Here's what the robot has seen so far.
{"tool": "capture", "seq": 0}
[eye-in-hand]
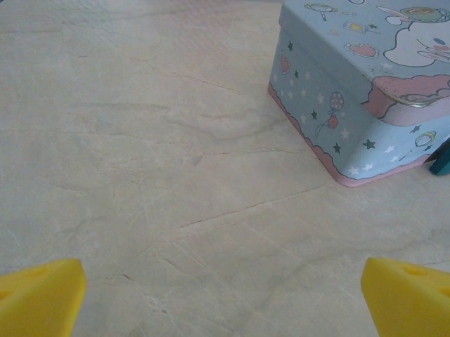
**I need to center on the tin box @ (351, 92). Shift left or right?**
Right.

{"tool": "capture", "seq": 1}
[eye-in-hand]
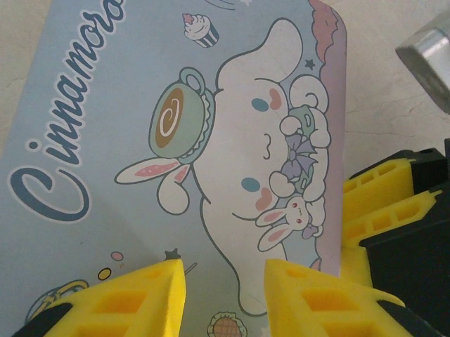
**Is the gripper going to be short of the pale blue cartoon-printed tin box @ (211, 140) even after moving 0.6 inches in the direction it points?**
Yes.

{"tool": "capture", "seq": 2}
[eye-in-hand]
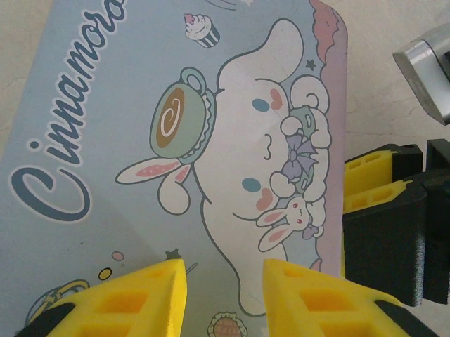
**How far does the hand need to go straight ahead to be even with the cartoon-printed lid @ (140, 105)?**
Around 1.2 inches forward.

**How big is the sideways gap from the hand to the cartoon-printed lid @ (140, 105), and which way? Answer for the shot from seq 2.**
Roughly 1.2 inches left.

